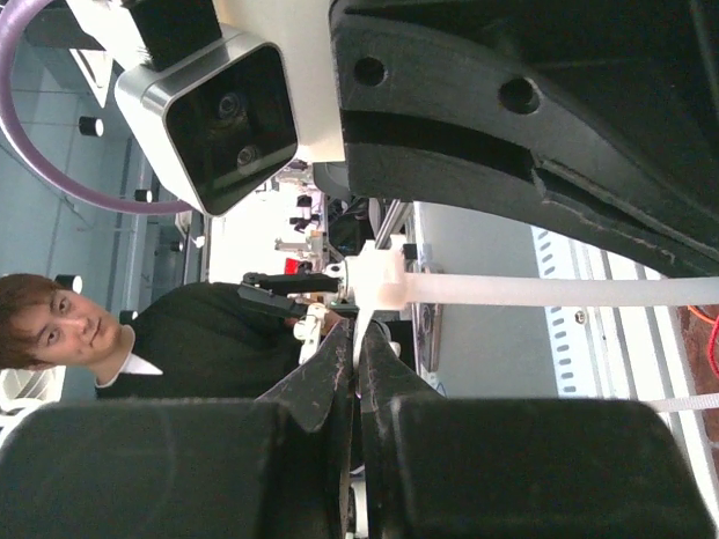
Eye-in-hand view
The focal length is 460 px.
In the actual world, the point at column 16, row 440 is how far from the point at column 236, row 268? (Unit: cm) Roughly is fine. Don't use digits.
three hundred forty-eight centimetres

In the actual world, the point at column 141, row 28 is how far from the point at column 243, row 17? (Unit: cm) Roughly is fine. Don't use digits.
three centimetres

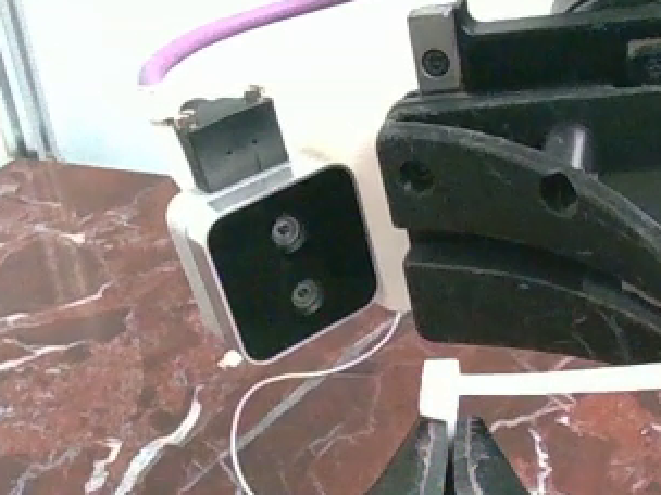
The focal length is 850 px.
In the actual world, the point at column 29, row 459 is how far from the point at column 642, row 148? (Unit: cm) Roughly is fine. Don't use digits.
thirty-five centimetres

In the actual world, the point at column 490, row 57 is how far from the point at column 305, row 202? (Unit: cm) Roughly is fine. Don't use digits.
six centimetres

